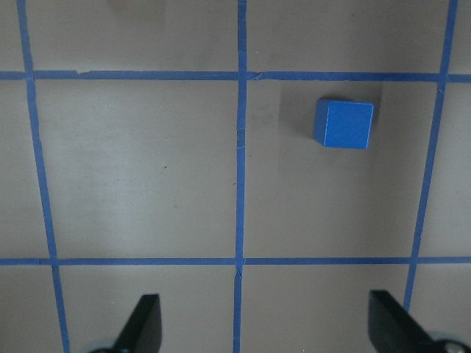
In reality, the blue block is 6.2 cm wide.
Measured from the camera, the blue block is 36.9 cm away.
